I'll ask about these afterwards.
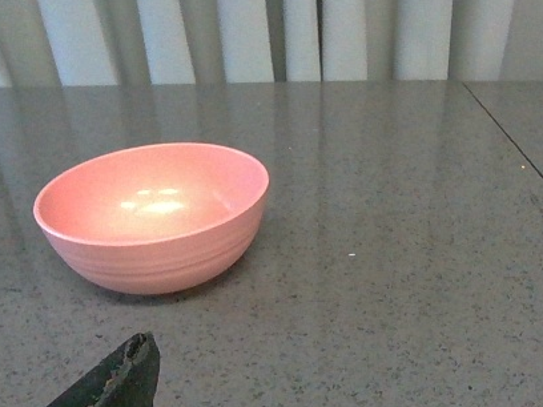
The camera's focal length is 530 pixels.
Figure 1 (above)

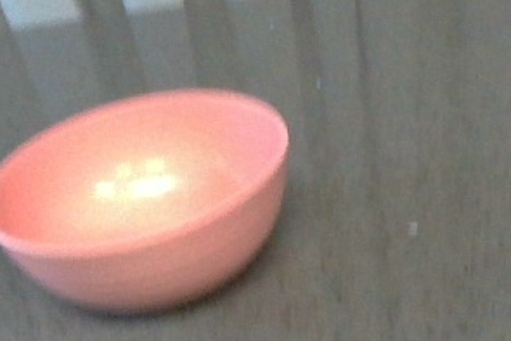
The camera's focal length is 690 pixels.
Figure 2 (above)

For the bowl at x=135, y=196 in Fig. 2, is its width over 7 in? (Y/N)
N.
